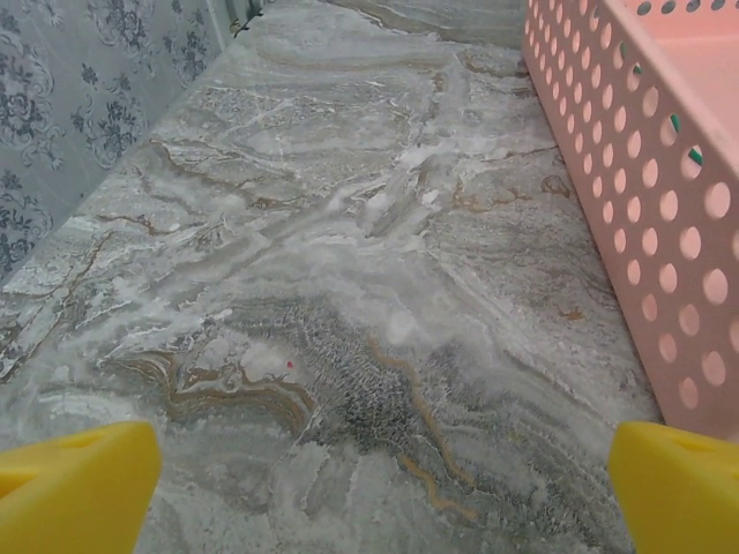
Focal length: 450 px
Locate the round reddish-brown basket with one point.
not in frame
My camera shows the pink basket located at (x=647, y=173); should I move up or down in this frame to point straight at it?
up
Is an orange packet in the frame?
no
